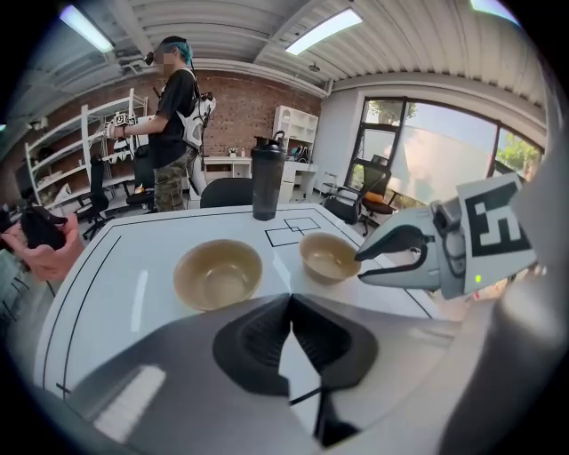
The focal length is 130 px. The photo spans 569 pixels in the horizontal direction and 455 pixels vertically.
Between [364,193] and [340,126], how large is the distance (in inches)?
86.28

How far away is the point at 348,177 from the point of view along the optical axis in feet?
9.423

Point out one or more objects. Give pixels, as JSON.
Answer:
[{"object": "person", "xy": [174, 124]}]

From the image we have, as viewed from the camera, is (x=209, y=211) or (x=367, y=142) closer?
(x=209, y=211)

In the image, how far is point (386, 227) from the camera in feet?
0.490

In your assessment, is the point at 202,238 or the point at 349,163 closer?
the point at 202,238

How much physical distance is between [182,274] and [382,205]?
2392 millimetres

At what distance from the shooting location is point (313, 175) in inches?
120.86

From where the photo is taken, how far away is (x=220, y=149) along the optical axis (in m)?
2.313

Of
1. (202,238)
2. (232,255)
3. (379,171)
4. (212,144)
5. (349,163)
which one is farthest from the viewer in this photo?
(349,163)

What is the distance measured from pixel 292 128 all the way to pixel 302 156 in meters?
0.676

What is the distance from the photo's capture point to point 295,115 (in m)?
2.361

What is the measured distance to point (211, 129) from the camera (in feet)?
6.634

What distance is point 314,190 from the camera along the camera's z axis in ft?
11.272

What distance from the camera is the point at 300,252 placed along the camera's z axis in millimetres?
223

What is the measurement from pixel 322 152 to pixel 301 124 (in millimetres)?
808

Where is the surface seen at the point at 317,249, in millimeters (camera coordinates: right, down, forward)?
(61, 48, 270)

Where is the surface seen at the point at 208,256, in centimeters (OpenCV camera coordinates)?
(-12.5, 4.7, 18.9)
